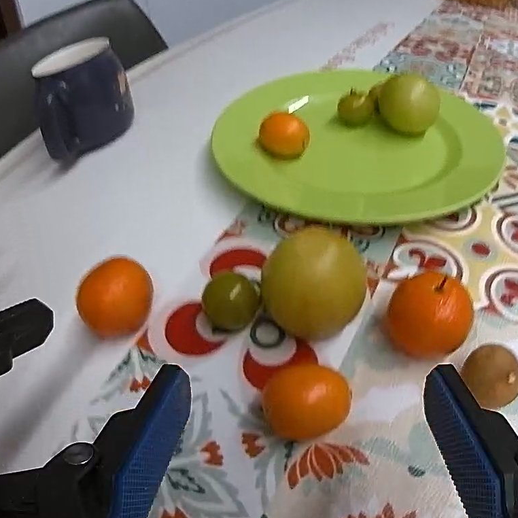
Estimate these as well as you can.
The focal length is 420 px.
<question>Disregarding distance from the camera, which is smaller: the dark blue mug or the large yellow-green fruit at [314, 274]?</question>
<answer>the large yellow-green fruit</answer>
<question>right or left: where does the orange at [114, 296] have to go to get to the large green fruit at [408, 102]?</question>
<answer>right</answer>
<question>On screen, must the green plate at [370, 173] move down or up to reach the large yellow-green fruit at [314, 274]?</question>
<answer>down</answer>
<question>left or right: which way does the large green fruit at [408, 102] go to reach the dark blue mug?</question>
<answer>left</answer>
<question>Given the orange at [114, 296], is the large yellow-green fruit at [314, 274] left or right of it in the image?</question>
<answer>right</answer>
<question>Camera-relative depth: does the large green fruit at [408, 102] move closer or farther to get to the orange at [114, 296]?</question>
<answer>closer</answer>
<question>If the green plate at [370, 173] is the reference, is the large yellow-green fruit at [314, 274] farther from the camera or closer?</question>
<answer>closer</answer>
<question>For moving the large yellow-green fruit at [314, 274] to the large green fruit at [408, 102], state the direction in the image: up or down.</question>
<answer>up</answer>
